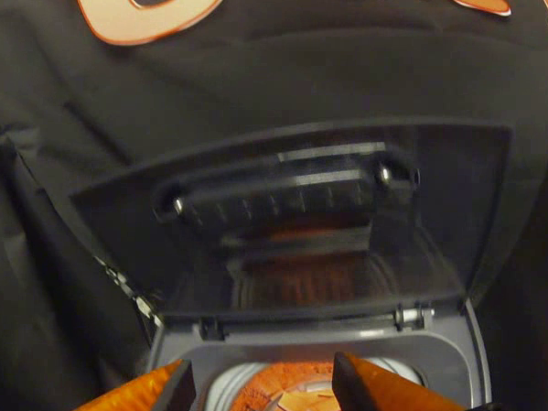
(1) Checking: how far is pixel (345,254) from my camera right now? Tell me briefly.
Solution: Seen from the camera, pixel (345,254) lies at a depth of 0.259 m.
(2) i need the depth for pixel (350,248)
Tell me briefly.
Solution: Looking through the camera, pixel (350,248) is about 0.254 m away.
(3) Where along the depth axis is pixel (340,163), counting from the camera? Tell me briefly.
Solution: Pixel (340,163) has a depth from the camera of 0.207 m.
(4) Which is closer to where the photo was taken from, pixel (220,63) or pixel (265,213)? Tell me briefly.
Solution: In the depth comparison of pixel (220,63) and pixel (265,213), the closer one is pixel (265,213).
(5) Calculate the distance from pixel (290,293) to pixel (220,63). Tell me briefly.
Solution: Measured point to point, pixel (290,293) and pixel (220,63) are 0.470 m apart.
